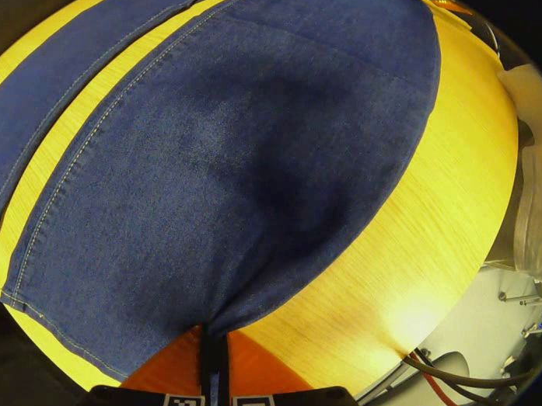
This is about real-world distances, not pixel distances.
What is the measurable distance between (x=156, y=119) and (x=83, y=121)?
59mm

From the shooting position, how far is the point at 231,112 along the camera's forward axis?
119 mm

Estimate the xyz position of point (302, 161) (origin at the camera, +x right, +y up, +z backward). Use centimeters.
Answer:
(1.6, 2.3, -11.7)

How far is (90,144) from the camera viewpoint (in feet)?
0.370

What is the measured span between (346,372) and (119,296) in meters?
0.134

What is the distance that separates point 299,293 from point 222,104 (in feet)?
0.372

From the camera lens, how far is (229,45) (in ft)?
0.413

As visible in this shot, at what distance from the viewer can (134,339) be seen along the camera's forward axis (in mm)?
97

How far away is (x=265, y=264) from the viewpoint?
0.360ft

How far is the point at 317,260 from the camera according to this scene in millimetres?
110

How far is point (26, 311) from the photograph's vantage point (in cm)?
9.0

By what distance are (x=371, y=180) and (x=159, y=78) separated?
13.3 centimetres

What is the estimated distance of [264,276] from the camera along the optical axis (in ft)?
0.354

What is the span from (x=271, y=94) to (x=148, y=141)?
7.1 centimetres

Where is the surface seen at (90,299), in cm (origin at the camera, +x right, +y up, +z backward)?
(-9.7, -5.9, -9.9)

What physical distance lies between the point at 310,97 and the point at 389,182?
0.210 feet

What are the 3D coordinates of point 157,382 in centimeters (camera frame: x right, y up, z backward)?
(-3.7, -7.2, -5.9)

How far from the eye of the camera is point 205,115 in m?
0.118
